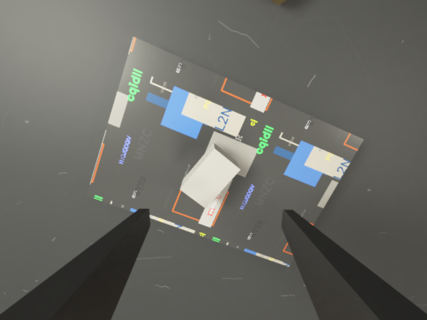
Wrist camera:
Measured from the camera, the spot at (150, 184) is 0.191 m away.
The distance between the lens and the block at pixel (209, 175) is 0.165 m.
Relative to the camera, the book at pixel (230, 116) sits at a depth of 0.178 m.
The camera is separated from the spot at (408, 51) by 0.188 m.
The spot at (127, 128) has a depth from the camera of 0.179 m.
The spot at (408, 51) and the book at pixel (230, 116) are 0.162 m apart.
